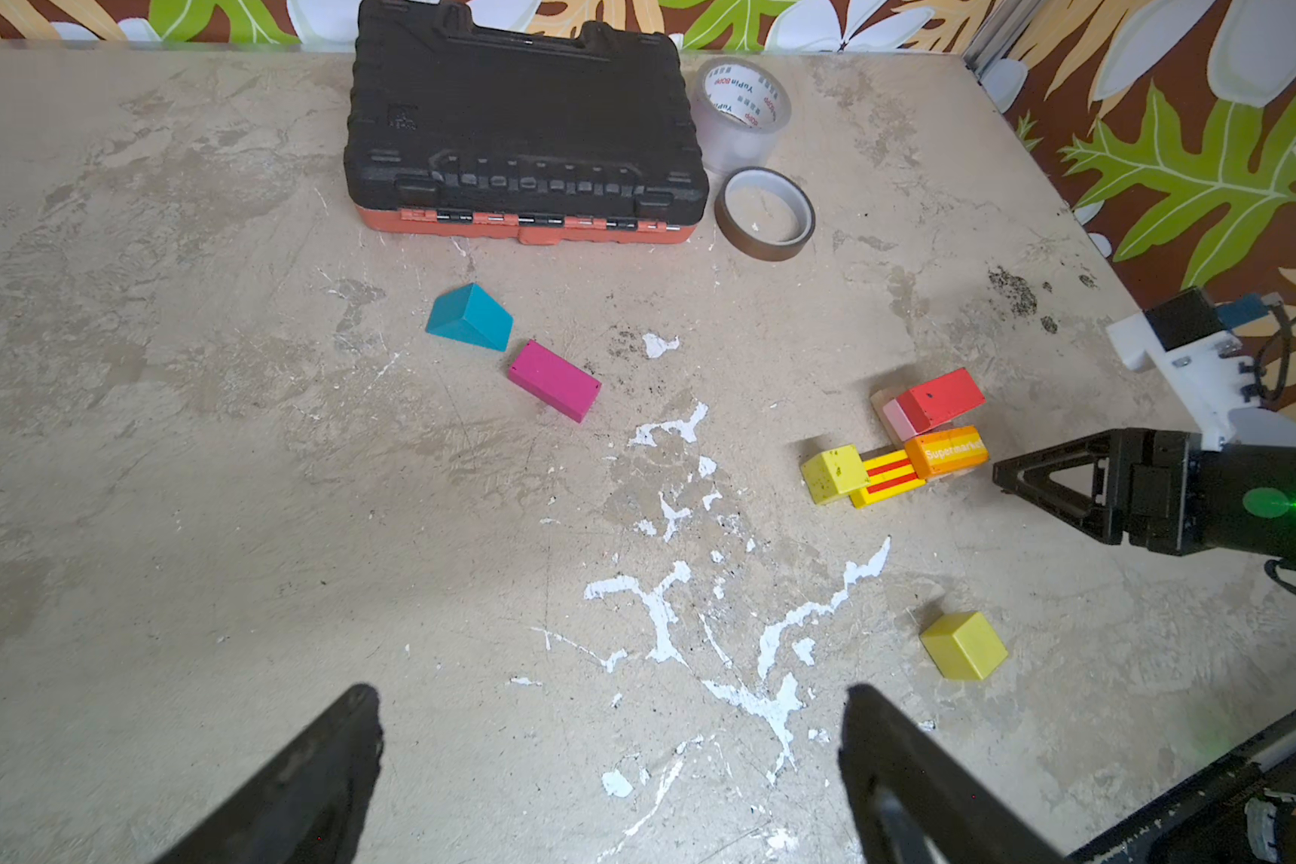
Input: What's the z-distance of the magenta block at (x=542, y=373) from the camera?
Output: 35.4 centimetres
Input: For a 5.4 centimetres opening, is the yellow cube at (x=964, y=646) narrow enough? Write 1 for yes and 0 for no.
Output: 1
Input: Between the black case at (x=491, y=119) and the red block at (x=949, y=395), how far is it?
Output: 38.9 centimetres
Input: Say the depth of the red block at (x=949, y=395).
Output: 37.8 centimetres
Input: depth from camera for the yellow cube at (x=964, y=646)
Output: 32.7 centimetres
